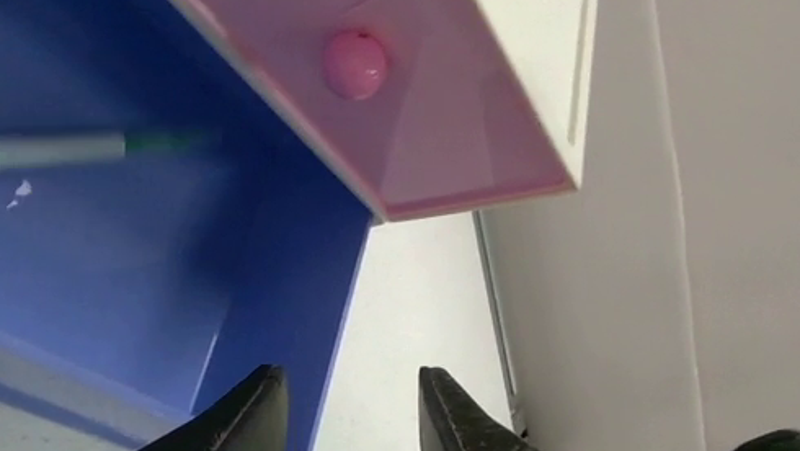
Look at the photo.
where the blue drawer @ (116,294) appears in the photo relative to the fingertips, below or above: above
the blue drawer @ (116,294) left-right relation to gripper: left
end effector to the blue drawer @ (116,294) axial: 7.6 centimetres
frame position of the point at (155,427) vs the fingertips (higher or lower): lower
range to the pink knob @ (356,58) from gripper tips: 9.2 centimetres
